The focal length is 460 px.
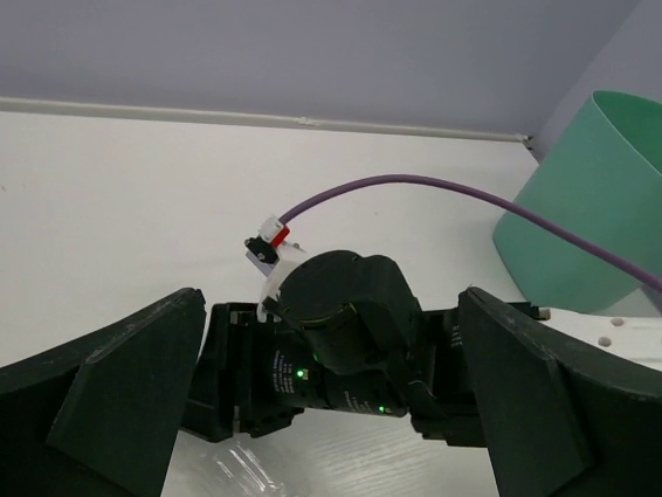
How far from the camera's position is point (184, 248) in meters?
0.539

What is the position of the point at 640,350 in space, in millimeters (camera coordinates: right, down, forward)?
(172, 56, 245)

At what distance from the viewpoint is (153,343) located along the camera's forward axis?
115 mm

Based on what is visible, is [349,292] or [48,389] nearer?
[48,389]

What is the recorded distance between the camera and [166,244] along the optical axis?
21.09 inches

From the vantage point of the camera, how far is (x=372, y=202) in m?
0.692

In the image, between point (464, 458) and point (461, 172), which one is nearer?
point (464, 458)

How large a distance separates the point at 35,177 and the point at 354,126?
49.8cm

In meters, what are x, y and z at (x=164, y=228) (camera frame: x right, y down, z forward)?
(-0.197, -0.024, 0.549)

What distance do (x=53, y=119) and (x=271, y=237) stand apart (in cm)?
42.8

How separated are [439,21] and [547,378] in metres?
0.757

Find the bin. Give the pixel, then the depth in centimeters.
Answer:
(627, 191), 49.5 centimeters

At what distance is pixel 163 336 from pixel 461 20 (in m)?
0.768

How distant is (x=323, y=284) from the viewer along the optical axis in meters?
0.265

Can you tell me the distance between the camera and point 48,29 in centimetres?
57.4

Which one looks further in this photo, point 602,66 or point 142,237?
point 602,66

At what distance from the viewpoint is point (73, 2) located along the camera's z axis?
1.829 feet

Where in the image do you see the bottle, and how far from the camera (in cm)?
(247,476), 40.9 cm

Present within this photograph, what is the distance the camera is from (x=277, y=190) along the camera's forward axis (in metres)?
0.648
